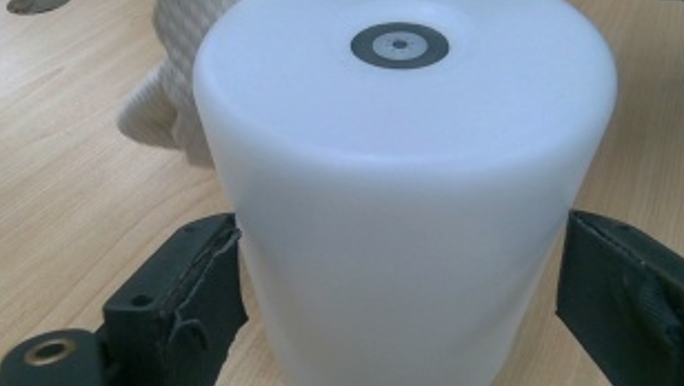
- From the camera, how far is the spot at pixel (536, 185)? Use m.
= 0.07
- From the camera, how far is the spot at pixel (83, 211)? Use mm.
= 235
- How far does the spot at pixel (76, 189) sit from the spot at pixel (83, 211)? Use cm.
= 2
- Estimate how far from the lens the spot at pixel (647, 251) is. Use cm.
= 8
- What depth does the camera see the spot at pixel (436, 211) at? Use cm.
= 6
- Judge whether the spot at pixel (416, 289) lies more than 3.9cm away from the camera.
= yes
